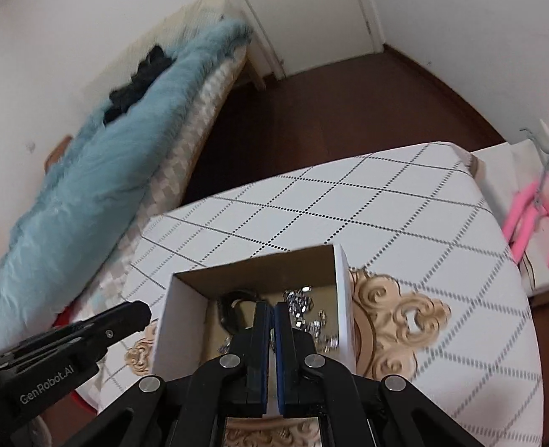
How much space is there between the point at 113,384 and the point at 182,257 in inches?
9.14

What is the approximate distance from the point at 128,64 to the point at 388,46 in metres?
2.032

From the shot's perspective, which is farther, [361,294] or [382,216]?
[382,216]

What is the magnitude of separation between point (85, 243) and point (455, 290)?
0.544m

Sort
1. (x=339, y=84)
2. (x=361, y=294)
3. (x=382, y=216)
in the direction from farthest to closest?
(x=339, y=84), (x=382, y=216), (x=361, y=294)

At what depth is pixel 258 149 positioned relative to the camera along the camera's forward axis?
1.312 metres

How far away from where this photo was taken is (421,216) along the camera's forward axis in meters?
0.258

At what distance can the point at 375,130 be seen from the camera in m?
1.068

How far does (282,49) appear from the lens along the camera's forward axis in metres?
1.688

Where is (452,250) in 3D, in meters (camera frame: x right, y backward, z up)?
(0.183, -0.220, -0.024)

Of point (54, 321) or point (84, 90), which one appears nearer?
point (54, 321)

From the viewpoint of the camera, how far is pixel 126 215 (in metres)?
0.462

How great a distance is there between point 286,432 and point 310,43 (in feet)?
7.121

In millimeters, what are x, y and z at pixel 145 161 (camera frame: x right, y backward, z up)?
(-277, -502, 138)

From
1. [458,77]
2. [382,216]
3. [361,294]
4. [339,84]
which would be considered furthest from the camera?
[339,84]

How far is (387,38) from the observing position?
1460mm

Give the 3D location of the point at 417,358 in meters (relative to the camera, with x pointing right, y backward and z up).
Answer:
(0.125, -0.177, -0.114)

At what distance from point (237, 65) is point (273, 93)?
0.532 meters

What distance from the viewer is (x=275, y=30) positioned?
1.552 meters

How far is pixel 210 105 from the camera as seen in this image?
0.878 metres

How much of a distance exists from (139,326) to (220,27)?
5.162 ft

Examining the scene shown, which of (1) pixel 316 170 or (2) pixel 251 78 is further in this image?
(2) pixel 251 78

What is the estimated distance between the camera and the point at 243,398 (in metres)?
0.064
